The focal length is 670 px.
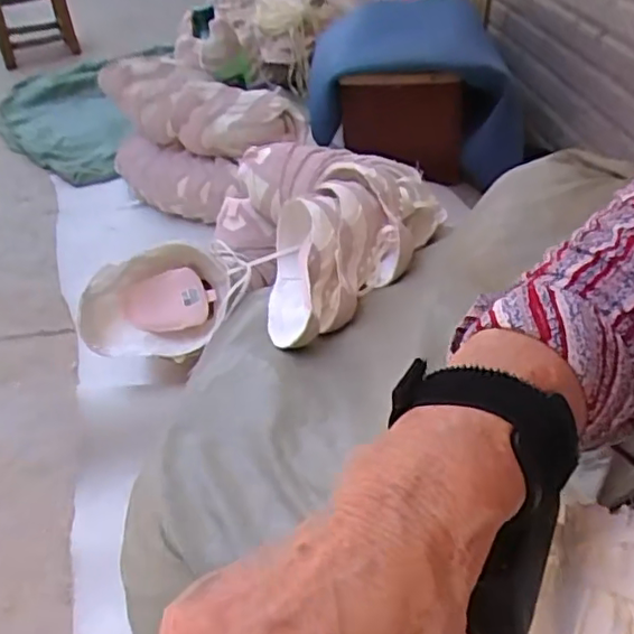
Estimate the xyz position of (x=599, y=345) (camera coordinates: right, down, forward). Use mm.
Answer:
(105, 11, 249)

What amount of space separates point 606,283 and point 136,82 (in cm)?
141.5

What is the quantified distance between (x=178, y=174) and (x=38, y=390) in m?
0.634

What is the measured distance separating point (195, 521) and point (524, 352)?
426 millimetres

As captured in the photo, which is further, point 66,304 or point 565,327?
point 66,304

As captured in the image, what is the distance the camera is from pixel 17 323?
1216 millimetres

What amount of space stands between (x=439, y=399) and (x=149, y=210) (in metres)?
1.413

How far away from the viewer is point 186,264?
97.2 centimetres

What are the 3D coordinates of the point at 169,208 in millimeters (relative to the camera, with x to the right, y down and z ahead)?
(-332, -244, 1516)

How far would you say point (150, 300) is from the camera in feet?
3.037

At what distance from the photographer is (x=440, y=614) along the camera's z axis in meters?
0.180

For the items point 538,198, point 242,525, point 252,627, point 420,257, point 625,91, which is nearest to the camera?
point 252,627

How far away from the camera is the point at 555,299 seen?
264 mm

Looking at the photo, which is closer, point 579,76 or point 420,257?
point 420,257

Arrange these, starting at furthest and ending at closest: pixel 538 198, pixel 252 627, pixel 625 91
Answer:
pixel 625 91 > pixel 538 198 > pixel 252 627

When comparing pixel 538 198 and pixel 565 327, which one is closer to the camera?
pixel 565 327

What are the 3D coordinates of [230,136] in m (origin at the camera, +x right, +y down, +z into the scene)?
(-0.188, -0.392, 1.458)

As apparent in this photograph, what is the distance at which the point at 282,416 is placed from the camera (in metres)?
0.679

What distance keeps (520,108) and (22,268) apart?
1094mm

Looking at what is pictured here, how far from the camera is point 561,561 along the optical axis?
0.265 m

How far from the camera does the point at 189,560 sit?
1.893 feet

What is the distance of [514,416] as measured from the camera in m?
0.218

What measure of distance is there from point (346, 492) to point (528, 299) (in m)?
0.110
